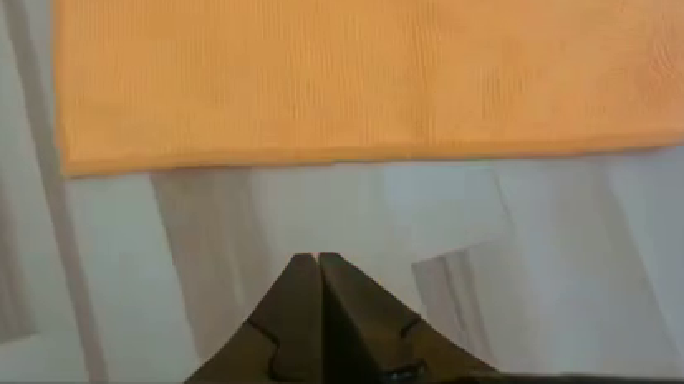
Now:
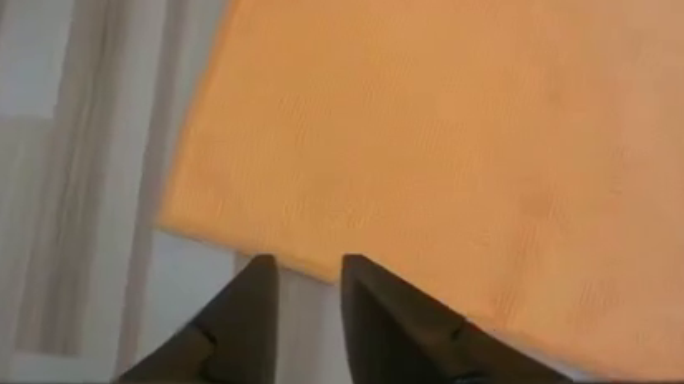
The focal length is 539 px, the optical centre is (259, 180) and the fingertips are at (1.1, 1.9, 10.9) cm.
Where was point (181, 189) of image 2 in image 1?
[74, 132]
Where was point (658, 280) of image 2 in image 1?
[556, 45]
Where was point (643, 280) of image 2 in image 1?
[543, 50]
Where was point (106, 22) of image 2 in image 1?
out of view
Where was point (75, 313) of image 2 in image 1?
[19, 295]
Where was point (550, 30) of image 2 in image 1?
out of view
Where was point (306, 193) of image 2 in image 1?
[198, 90]
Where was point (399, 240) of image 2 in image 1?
[303, 99]
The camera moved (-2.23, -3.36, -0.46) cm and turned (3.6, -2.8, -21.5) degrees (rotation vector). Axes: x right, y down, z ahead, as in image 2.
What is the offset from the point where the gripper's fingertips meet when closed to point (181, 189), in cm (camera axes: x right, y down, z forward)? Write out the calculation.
Same point in image 1: (74, 132)
Lens distortion: small
Without the rotation = (74, 132) rotated by (-3.6, 2.8, 21.5) degrees = (127, 107)
Shift in y = 107 - 189 = -82 px
Pixels from centre = 107 - 180 = -73 px
Depth = (focal length × move down - pixels from centre × move ahead) / shift = (539 × (-3.36) - (-73) × (-0.46)) / (-82) = (-1811.04 - 33.58) / (-82) = -1844.62 / (-82) = 22.5 cm
Right of the camera = (x - centre x) × depth / focal length = (181 - 259) × 22.5 / 539 = -3.3 cm
Down from the camera = (y - centre y) × depth / focal length = (189 - 180) × 22.5 / 539 = 0.4 cm
Offset = (right, down, depth) - fingertips = (-3.3, 0.4, 22.5) - (1.1, 1.9, 10.9) = (-4.4, -1.5, 11.6) cm
Between the fingers? no
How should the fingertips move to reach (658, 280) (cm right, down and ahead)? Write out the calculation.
Same point in image 1: (556, 45)
Lens distortion: small
Without the rotation = (556, 45) rotated by (-3.6, 2.8, 21.5) degrees = (612, 201)
Shift in y = 201 - 280 = -79 px
Pixels from centre = 201 - 180 = 21 px
Depth = (focal length × move down - pixels from centre × move ahead) / shift = (539 × (-3.36) - 21 × (-0.46)) / (-79) = (-1811.04 - (-9.66)) / (-79) = -1801.38 / (-79) = 22.8 cm
Right of the camera ≈ 17.1 cm
Down from the camera ≈ 4.3 cm
Offset = (right, down, depth) - fingertips = (17.1, 4.3, 22.8) - (1.1, 1.9, 10.9) = (16.0, 2.4, 11.9) cm
Between the fingers? no
